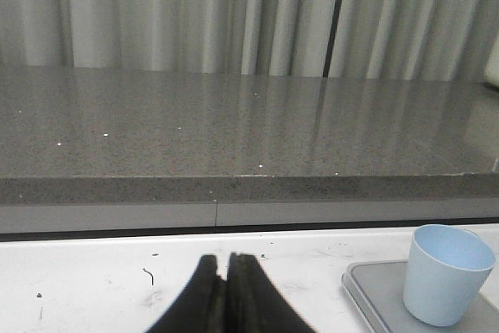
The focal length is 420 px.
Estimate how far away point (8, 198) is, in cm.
54.5
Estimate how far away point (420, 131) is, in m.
0.814
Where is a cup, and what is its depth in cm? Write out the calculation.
Location: (447, 281)
Endpoints: (438, 325), (458, 228)
Apparent size = sqrt((458 - 438)**2 + (325 - 228)**2) = 99 px
Real size ~ 10.0 cm
Distance from the camera = focal length * real size / apparent size = 420 * 10.0 / 99 = 42.4 cm
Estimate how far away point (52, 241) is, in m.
0.574
